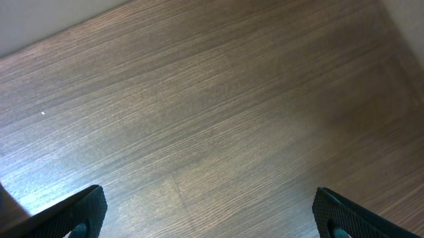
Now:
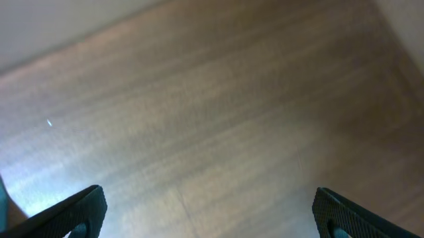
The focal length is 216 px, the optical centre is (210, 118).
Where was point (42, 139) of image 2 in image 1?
[35, 129]
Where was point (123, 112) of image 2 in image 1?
[118, 102]
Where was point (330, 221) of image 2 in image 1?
on the gripper
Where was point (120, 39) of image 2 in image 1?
[114, 26]
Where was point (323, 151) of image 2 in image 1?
[320, 142]
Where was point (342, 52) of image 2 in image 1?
[341, 42]
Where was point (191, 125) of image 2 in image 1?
[187, 115]
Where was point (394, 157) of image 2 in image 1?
[390, 148]
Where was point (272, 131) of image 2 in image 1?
[269, 122]
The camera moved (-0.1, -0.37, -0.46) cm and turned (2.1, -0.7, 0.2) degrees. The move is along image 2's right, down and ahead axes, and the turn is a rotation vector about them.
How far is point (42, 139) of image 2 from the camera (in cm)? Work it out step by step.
Match in image 1: (35, 129)
Lens distortion: small
Without the rotation = (35, 129) rotated by (-2.1, 0.7, -0.2) degrees = (39, 137)
Disparity in x = 39 − 42 = -3 px, too small to triangulate
Depth by eye ≈ 33.6 cm
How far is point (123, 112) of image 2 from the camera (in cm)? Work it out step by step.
Match in image 1: (118, 102)
Lens distortion: small
Without the rotation = (118, 102) rotated by (-2.1, 0.7, -0.2) degrees = (121, 110)
Disparity in x = 121 − 123 = -2 px, too small to triangulate
Depth by eye ≈ 35.1 cm
